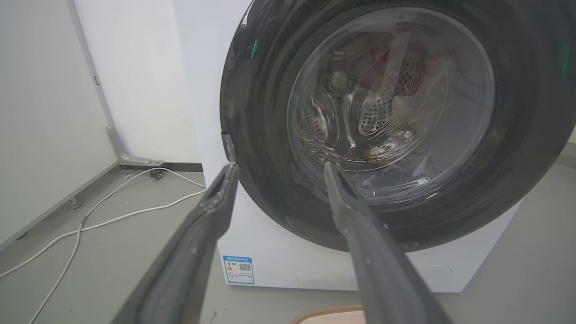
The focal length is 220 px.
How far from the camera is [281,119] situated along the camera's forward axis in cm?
35.8

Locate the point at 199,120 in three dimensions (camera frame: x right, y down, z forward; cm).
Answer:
(-14.6, -5.4, 36.4)

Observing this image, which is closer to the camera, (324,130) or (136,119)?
(324,130)

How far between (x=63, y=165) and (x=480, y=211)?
53.12 inches

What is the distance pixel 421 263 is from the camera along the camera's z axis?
53.0 centimetres

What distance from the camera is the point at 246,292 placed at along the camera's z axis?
24.09 inches

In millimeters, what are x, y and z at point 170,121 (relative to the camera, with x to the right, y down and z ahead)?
(-537, -148, 1008)

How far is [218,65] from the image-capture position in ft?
1.058

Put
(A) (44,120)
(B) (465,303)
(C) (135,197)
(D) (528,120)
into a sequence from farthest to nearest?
(C) (135,197), (A) (44,120), (B) (465,303), (D) (528,120)

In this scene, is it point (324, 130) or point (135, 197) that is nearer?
point (324, 130)

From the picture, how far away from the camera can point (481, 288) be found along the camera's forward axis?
57.7 cm

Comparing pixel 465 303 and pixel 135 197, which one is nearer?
pixel 465 303

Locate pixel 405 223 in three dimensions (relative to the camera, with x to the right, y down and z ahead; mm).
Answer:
(219, 130, 404)

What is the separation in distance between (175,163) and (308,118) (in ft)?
3.113

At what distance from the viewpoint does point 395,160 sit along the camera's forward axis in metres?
0.439

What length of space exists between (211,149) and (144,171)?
3.411ft

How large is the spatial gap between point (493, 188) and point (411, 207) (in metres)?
0.130

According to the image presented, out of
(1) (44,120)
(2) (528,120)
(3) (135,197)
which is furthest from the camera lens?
(3) (135,197)

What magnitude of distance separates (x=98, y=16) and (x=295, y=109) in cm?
96.9

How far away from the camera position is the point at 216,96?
13.52 inches

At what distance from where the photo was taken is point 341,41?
0.316 m

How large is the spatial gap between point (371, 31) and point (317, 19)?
84mm

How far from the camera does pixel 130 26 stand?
0.816m
